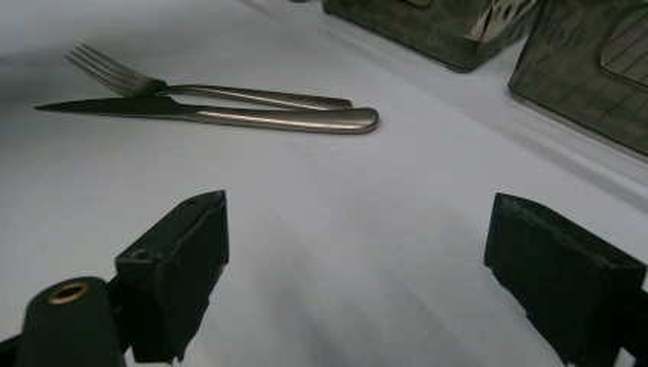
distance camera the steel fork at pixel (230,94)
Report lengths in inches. 8.4
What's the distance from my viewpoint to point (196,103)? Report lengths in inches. 8.5
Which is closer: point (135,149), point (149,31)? point (135,149)
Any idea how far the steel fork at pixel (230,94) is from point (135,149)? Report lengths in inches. 2.6
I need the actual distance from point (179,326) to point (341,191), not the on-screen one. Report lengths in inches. 4.1
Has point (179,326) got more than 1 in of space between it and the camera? yep
